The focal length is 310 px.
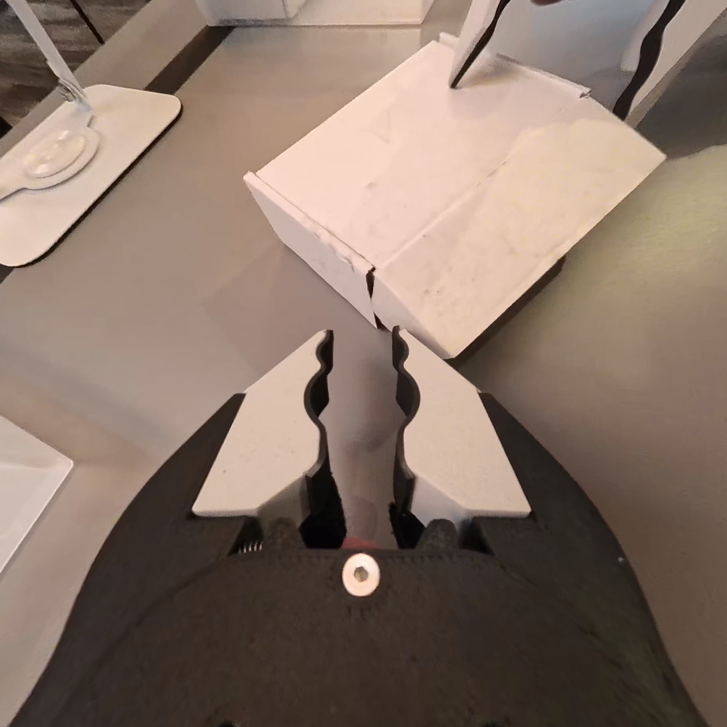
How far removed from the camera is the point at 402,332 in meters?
0.13

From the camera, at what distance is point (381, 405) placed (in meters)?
0.17

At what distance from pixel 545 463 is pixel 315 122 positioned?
31.9 cm

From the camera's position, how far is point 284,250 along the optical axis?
22.0 cm

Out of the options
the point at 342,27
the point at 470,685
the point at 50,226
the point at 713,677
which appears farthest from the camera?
the point at 342,27

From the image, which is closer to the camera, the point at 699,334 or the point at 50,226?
the point at 699,334

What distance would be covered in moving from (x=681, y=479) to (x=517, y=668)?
0.15 metres

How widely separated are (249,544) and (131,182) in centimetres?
34.8

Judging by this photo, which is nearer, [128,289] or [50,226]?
[128,289]

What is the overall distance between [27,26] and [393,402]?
1.467 feet

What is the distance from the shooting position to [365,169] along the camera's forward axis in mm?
160

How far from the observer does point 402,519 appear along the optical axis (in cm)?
14.6

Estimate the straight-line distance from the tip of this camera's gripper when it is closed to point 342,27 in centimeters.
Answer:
38.2

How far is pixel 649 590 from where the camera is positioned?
123mm

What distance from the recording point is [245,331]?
199 millimetres

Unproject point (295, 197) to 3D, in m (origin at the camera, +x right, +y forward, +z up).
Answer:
(-0.036, 0.160, 0.087)

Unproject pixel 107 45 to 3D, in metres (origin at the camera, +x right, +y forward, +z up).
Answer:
(-0.331, 0.394, 0.411)

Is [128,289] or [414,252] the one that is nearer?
[414,252]

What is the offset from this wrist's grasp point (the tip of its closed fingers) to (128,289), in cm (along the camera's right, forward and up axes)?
(-17.5, 7.6, 3.9)

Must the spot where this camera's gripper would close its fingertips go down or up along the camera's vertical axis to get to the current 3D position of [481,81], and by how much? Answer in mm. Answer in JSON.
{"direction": "up", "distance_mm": 143}

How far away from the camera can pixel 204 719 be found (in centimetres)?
3.6

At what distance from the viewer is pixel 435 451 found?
0.246 ft

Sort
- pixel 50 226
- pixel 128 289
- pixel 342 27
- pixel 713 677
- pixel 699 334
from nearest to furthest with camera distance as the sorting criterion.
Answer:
pixel 713 677, pixel 699 334, pixel 128 289, pixel 50 226, pixel 342 27

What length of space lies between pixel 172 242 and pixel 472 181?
223mm

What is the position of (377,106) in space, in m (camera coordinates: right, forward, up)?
(0.008, 0.176, 0.148)

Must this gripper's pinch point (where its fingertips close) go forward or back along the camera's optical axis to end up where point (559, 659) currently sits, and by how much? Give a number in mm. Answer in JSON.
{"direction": "back", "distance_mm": 111}

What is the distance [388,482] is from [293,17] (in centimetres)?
47.9
